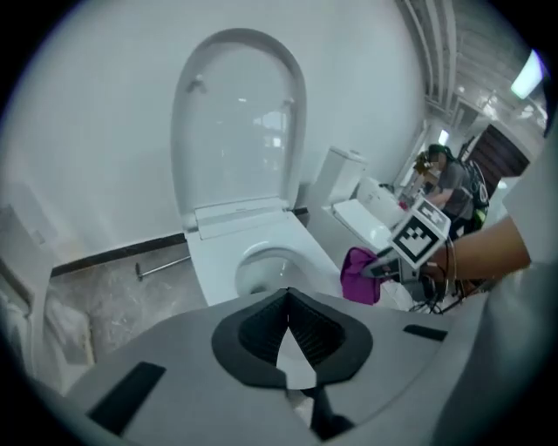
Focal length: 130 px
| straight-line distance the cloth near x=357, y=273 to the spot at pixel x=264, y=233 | 28.8 cm |
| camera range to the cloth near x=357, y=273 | 26.0 cm |
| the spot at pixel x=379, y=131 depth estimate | 121.4 cm |
